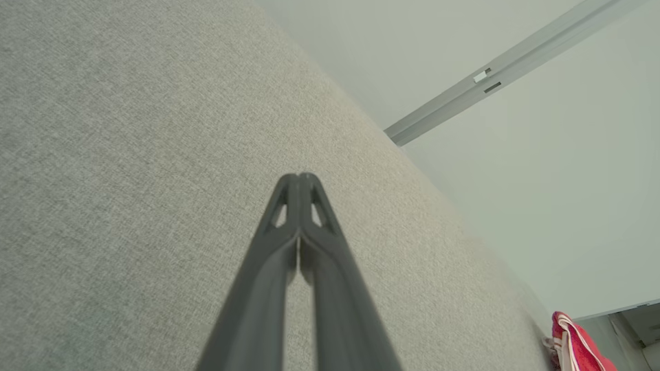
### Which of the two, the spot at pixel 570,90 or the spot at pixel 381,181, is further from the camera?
spot at pixel 570,90

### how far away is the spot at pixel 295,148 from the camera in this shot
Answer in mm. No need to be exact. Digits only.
282

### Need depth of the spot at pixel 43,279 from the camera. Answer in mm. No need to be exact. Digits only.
124

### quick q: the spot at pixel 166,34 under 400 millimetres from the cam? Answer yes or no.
yes

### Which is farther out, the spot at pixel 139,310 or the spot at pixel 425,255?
spot at pixel 425,255

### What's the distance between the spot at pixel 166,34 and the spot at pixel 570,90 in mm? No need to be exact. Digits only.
813

